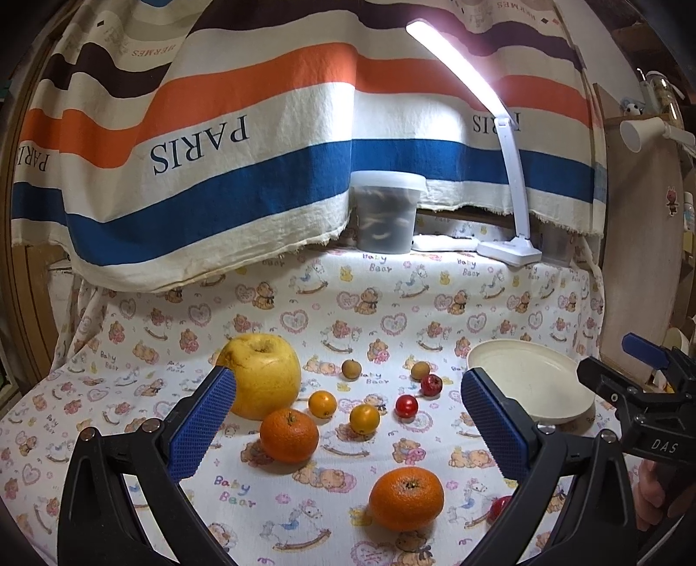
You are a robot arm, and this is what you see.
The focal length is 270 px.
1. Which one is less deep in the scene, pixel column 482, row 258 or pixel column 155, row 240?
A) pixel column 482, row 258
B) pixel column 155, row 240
B)
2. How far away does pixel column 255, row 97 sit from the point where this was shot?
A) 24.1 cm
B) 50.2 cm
A)
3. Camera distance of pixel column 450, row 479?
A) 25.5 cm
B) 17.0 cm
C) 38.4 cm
B)
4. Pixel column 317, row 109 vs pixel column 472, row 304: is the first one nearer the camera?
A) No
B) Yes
B)
